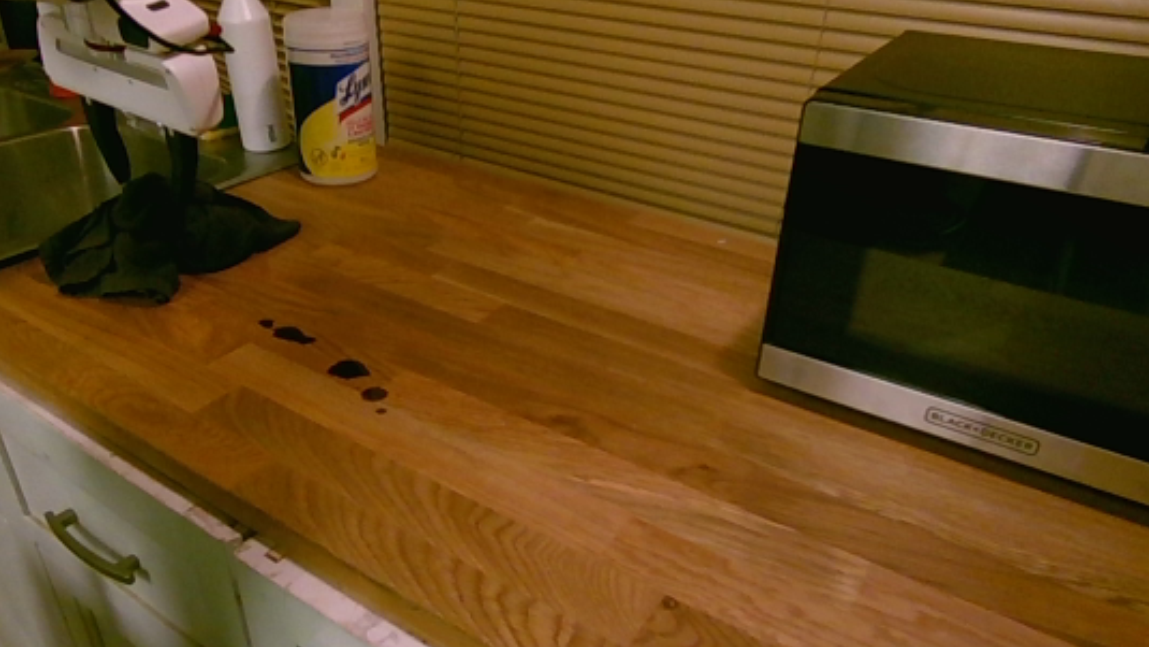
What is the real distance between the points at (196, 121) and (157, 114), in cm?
4.8
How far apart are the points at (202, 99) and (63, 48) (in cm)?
16.4
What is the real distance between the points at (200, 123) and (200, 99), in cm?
2.1
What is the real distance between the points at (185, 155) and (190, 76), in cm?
10.2
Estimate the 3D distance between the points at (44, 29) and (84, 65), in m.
0.051
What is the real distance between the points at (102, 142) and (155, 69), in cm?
15.0
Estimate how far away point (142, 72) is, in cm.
76.5
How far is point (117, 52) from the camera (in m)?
0.756
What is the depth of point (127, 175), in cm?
89.3
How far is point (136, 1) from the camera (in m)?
0.724
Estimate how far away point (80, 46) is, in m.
0.788
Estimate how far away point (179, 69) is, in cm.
73.3
